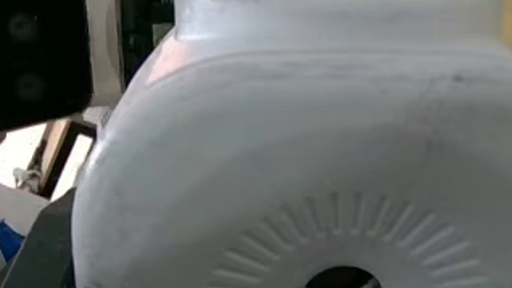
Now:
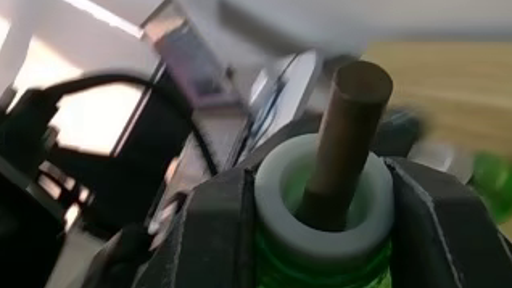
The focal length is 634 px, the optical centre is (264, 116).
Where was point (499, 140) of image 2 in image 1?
out of view
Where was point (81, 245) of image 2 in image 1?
moved
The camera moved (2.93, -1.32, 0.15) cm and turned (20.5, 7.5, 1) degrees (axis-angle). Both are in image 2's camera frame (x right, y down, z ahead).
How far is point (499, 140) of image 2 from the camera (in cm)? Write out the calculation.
In image 1: out of view, so can't triangulate
Estimated depth ≈ 43.9 cm
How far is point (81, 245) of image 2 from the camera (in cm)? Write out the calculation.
In image 1: it moved, so can't triangulate
Estimated depth ≈ 19.1 cm
